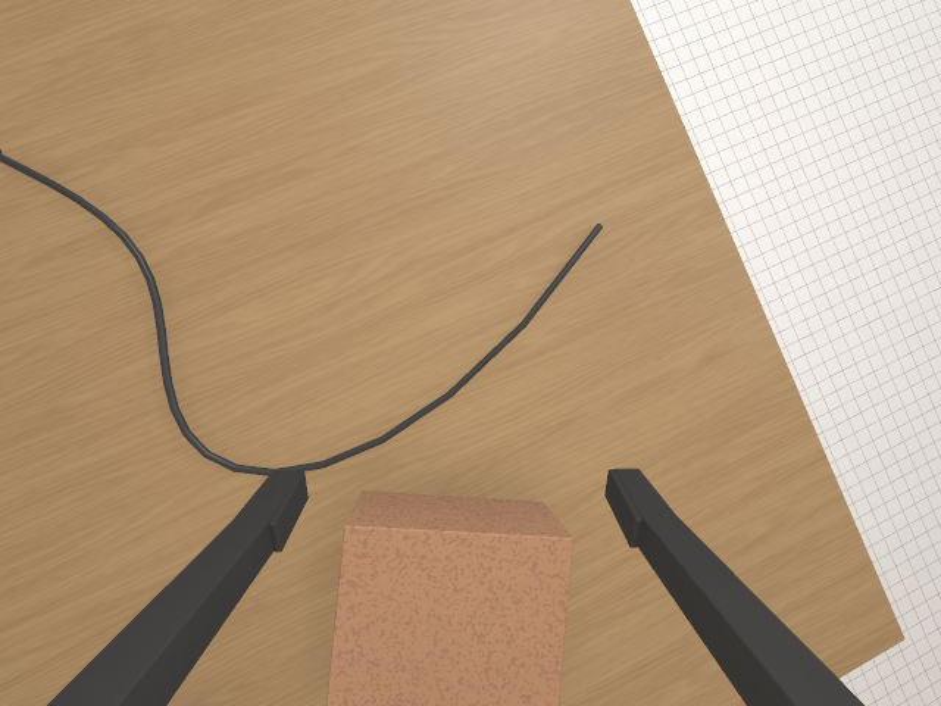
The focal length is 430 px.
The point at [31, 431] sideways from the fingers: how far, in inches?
Left 10 in
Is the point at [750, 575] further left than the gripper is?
No
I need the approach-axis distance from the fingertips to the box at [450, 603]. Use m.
0.05 m
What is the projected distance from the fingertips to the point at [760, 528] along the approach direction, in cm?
12 cm
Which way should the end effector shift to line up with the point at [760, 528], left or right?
Right
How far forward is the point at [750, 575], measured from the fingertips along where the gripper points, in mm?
111 mm
